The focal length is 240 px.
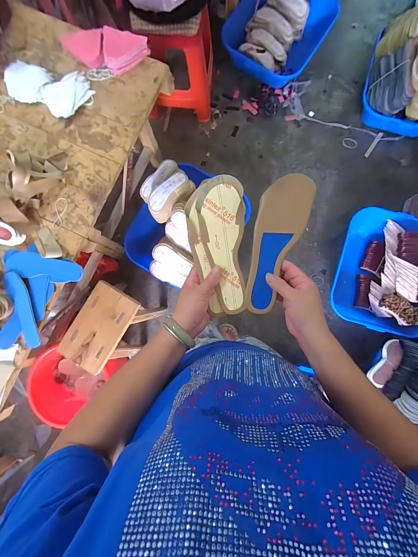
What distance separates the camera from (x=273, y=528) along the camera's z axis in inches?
6.06

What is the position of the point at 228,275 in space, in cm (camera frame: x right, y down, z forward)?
(3.5, -0.5, 41.5)

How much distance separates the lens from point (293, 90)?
1.495 m

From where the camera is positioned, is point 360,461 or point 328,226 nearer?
point 360,461

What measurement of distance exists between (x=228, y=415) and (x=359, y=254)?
149.2 centimetres

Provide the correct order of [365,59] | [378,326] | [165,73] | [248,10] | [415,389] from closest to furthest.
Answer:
[165,73]
[415,389]
[378,326]
[248,10]
[365,59]

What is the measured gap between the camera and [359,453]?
0.604 feet

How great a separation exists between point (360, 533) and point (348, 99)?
78.40 inches

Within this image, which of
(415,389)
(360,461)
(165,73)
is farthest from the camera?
(415,389)

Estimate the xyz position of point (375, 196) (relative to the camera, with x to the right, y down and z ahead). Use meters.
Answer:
(1.011, -0.498, 1.436)

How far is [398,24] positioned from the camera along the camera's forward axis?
122.1 centimetres

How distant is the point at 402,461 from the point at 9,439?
1.896m

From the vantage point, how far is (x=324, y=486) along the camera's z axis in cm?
16.8

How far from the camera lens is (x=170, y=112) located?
146.9 centimetres

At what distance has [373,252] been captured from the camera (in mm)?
1376

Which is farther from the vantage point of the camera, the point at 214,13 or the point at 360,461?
the point at 214,13

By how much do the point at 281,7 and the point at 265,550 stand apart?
2.204 meters

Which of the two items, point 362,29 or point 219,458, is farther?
point 362,29

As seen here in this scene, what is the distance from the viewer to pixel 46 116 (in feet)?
2.462

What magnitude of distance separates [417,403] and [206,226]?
4.095 feet

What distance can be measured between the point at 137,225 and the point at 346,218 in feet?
3.996

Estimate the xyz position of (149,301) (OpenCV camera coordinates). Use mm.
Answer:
(-350, 134, 1398)

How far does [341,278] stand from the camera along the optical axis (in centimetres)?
143.3
